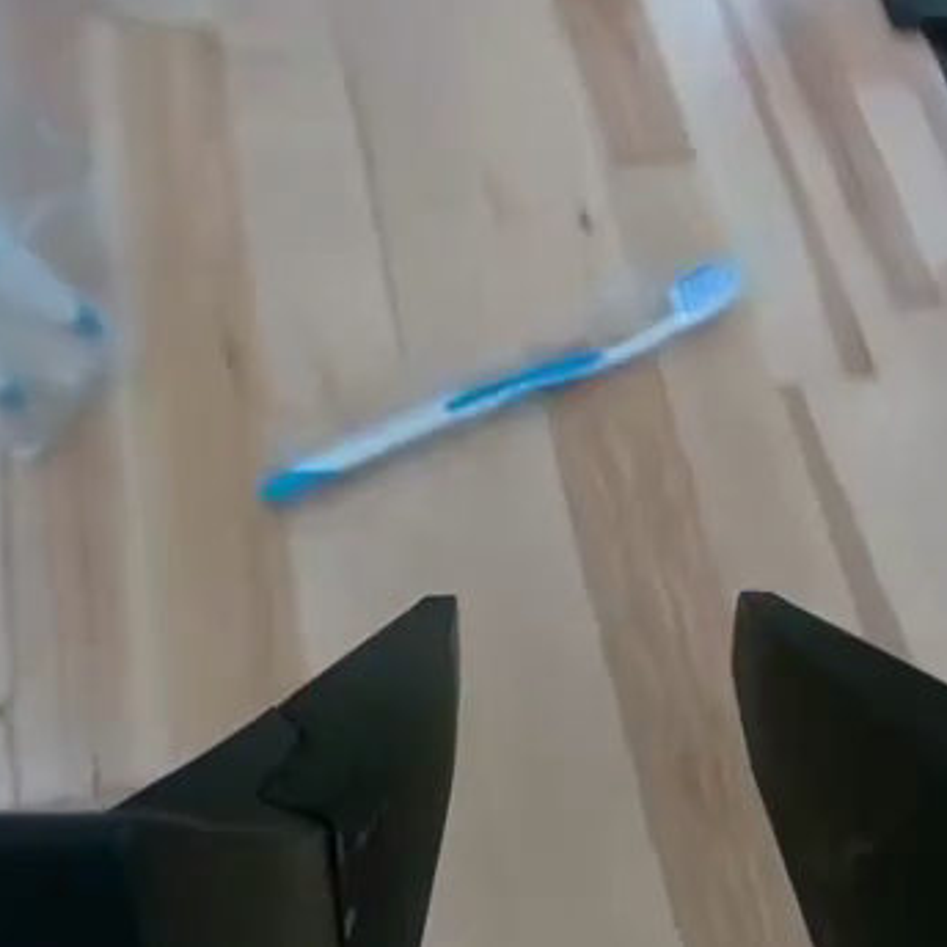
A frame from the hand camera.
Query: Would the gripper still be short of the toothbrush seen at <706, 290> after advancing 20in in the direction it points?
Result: nope
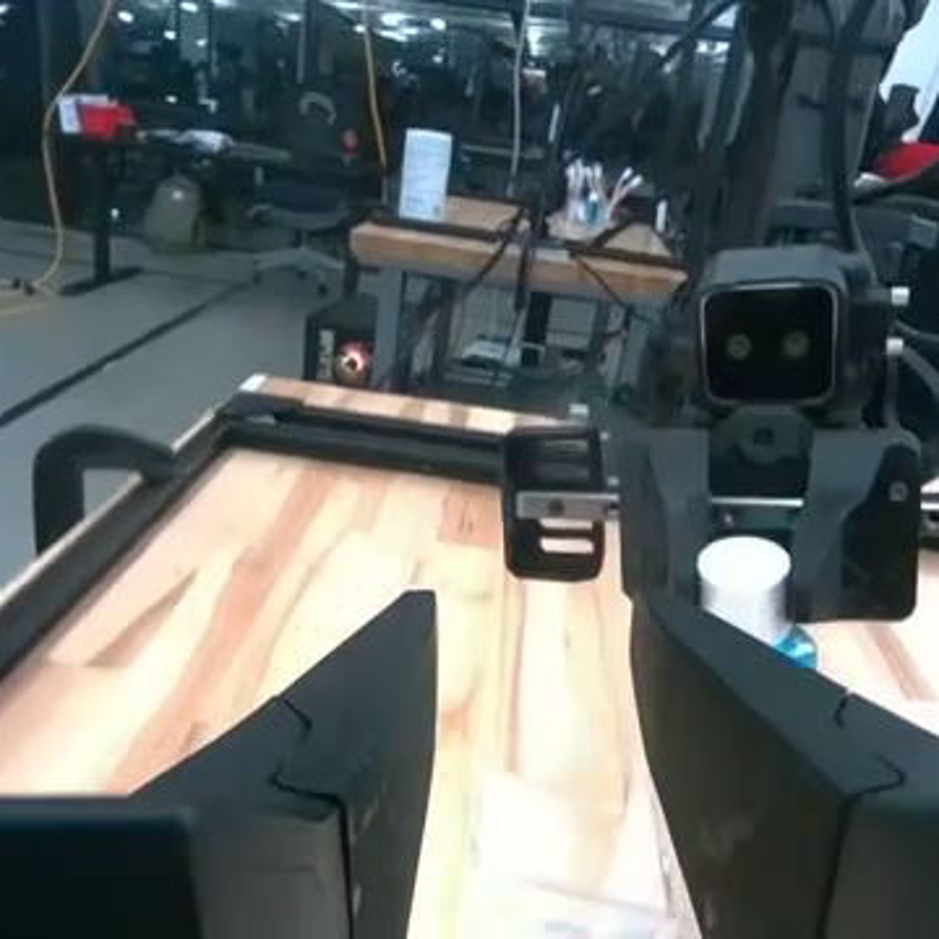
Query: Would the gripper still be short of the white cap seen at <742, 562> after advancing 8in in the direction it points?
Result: nope
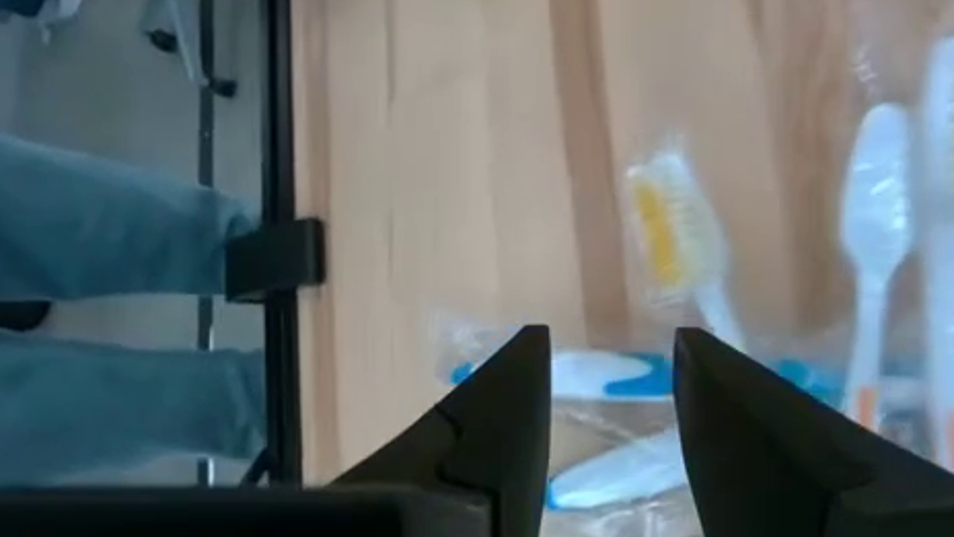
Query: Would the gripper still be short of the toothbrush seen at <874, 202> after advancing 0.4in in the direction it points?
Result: yep
